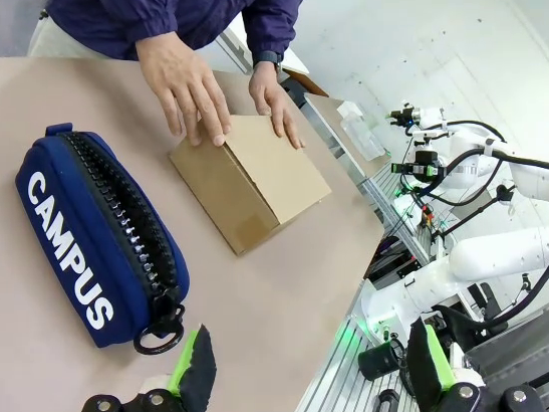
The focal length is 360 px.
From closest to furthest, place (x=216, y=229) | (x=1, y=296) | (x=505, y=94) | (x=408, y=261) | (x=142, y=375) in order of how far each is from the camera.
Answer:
(x=1, y=296) → (x=142, y=375) → (x=216, y=229) → (x=408, y=261) → (x=505, y=94)

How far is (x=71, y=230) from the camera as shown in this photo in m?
0.28

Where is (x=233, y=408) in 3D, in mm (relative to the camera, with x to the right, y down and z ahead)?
(-47, 222, 357)

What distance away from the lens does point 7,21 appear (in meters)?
1.38

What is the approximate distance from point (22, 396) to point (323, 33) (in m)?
3.58

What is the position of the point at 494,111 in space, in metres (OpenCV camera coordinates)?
(2.001, -0.895, 2.838)

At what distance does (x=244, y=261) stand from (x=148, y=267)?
253mm

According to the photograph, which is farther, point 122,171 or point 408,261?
point 408,261

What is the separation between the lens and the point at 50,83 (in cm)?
41.7

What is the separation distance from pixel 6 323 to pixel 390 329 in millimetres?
923

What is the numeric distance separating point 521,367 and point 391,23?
3536 millimetres

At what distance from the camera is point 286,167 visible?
0.58 m

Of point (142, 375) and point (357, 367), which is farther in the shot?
point (357, 367)

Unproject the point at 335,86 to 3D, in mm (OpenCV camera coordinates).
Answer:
(586, -1159, 3375)

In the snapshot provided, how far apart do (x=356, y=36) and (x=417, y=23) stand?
23.28 inches

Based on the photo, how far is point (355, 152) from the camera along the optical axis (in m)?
2.04

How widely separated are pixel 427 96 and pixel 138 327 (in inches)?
132.56

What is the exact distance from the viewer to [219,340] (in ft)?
1.32

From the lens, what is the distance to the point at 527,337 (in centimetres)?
293.9

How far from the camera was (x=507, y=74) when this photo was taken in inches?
106.36

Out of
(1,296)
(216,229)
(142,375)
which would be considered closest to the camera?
(1,296)

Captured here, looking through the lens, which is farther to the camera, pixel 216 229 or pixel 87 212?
pixel 216 229

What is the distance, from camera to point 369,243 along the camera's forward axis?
3.033ft
